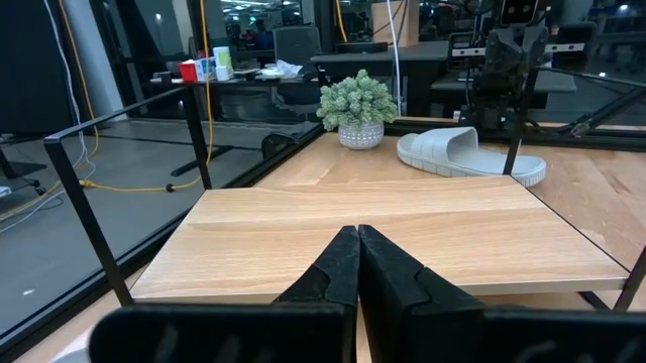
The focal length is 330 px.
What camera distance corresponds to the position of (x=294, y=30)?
2.96 meters

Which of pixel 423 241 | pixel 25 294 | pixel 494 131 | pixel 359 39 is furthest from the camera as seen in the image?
pixel 25 294

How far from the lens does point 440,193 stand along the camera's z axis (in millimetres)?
400

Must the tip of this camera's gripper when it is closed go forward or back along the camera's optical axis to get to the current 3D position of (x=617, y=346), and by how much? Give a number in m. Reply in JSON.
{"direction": "back", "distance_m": 0.074}

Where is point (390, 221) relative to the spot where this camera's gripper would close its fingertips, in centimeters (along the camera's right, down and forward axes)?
(5.9, 2.1, 24.1)

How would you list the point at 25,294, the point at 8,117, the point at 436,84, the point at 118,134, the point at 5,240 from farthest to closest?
the point at 118,134
the point at 8,117
the point at 5,240
the point at 25,294
the point at 436,84

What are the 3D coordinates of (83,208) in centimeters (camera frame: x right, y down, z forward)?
(-16.9, 1.7, 22.5)

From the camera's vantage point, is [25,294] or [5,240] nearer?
[25,294]

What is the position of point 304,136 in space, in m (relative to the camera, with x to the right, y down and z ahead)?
(-0.047, -0.106, 0.725)

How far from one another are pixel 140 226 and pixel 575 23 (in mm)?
2218

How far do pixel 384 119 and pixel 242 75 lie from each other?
1780 millimetres

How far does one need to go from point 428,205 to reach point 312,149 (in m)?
0.37

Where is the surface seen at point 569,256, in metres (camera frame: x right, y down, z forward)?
(0.211, 0.063, 0.280)

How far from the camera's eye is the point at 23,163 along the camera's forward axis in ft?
9.45

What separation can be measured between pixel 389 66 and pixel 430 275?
104.4 cm

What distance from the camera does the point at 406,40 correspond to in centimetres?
117.9

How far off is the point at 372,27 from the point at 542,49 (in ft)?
2.88

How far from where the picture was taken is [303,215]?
37.5 centimetres

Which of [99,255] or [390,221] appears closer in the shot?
[99,255]

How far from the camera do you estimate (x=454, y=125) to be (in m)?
0.74

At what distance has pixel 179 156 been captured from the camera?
3.10 metres

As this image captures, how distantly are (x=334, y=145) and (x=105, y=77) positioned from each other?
3.74 meters

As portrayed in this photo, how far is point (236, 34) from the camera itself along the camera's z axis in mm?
3421

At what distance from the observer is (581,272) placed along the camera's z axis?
0.26m

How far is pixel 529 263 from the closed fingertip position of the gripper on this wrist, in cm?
23.8

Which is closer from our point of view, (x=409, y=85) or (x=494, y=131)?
(x=494, y=131)

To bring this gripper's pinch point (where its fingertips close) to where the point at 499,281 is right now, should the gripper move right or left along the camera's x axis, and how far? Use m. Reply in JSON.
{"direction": "right", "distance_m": 0.129}
